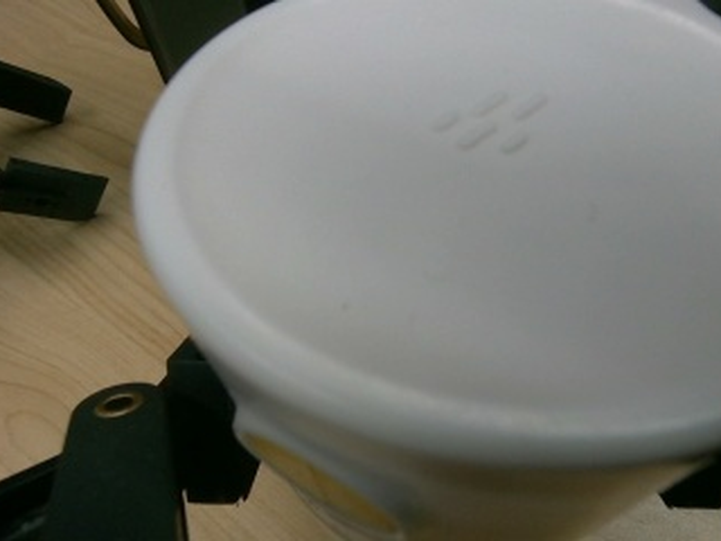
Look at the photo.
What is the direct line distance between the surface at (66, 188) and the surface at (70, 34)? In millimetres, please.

Approximately 217 mm.

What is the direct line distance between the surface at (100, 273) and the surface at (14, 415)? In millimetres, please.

Approximately 53 mm.

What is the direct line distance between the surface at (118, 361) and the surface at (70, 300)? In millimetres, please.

Approximately 37 mm.

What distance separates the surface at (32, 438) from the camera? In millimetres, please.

Approximately 152 mm.

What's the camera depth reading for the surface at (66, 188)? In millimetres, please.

Approximately 197 mm.

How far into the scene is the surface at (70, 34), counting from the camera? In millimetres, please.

Approximately 348 mm.

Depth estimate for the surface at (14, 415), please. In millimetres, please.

Approximately 157 mm.

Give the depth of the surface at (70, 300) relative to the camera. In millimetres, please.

Approximately 181 mm.

